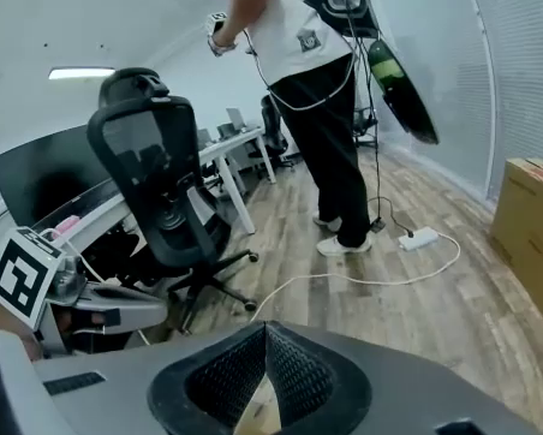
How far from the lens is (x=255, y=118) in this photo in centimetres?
284.5

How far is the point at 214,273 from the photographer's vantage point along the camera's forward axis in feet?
3.381

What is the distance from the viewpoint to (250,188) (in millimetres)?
2693

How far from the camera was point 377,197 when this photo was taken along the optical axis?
4.352 feet

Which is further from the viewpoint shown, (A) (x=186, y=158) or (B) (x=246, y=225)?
(B) (x=246, y=225)

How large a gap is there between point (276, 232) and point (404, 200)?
100.2cm

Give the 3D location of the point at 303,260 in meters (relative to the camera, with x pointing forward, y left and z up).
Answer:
(1.047, -0.189, -0.252)

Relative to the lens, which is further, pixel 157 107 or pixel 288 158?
pixel 288 158

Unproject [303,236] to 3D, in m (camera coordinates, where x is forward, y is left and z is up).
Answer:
(1.243, -0.221, -0.128)

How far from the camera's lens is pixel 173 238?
0.666 meters

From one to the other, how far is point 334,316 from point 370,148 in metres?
2.615

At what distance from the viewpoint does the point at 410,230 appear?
921 millimetres

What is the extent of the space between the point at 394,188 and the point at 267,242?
1153 mm

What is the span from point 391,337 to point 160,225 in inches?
37.88

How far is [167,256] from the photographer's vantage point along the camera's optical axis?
0.607 meters

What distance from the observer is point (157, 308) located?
16.5cm

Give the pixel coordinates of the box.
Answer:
(256, 418)

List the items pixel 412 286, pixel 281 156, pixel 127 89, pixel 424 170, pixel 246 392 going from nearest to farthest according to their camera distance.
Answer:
pixel 246 392, pixel 127 89, pixel 412 286, pixel 424 170, pixel 281 156
